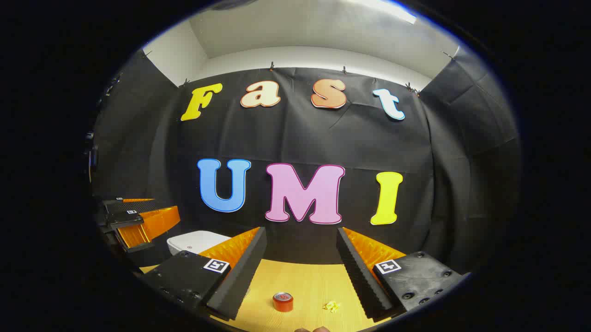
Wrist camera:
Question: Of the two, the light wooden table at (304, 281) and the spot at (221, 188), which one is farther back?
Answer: The spot at (221, 188).

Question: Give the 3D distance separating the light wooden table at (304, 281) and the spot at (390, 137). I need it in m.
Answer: About 0.946 m.

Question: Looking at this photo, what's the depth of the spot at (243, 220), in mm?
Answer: About 652 mm.

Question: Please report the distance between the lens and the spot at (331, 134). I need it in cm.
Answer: About 68.5 cm.

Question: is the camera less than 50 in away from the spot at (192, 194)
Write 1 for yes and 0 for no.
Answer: 1

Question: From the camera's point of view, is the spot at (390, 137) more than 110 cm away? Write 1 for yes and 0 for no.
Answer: 0

